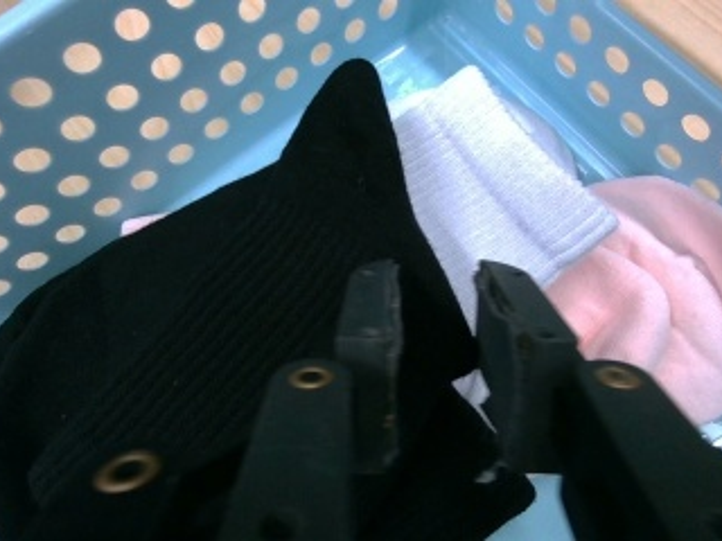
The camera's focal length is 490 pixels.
Okay, the spot at pixel 614,397 versus the white sock located at 492,192: which one's closer to the camera? Use a full sentence.

Out of the spot at pixel 614,397 and the white sock located at 492,192, closest to the camera is the spot at pixel 614,397.

How far does the camera sit from the light-blue basket located at 53,145? Roughly is fine. Use a full sentence.

The light-blue basket located at 53,145 appears at a camera distance of 14 cm.

how far away is the white sock located at 492,192 from the light-blue basket located at 53,145
Roughly is fine. Use a full sentence.

The distance of the light-blue basket located at 53,145 from the white sock located at 492,192 is about 12 cm.

the spot at pixel 346,350 or the spot at pixel 520,131 nearer to camera
Use a full sentence.

Comparing the spot at pixel 346,350 and the spot at pixel 520,131, the smaller distance from the camera belongs to the spot at pixel 346,350.

What's the distance from my viewpoint to the spot at pixel 416,188? Roughly is fine. Tell me briefly.

The depth of the spot at pixel 416,188 is 15 cm.

Roughly how far is the spot at pixel 346,350 from the spot at pixel 23,161 in the actual scene? Roughly is fine. Use a full sentence.

The distance of the spot at pixel 346,350 from the spot at pixel 23,161 is about 12 cm.

What distance separates the spot at pixel 23,161 from the camera? Roughly is fine. Use a full sentence.

From the lens, the spot at pixel 23,161 is about 14 cm away.

